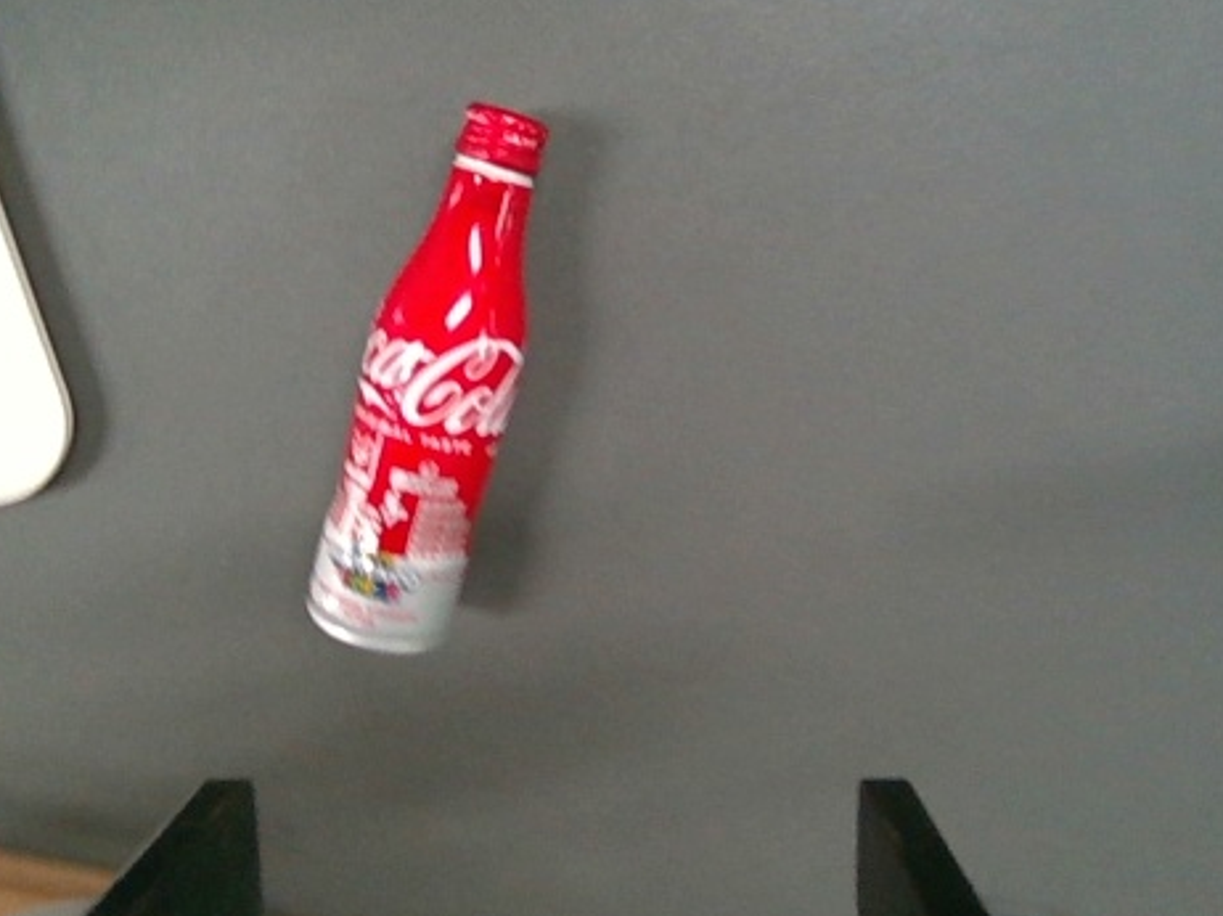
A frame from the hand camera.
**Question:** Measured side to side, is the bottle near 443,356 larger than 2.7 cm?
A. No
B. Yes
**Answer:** B

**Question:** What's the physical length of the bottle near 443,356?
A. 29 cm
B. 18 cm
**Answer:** B

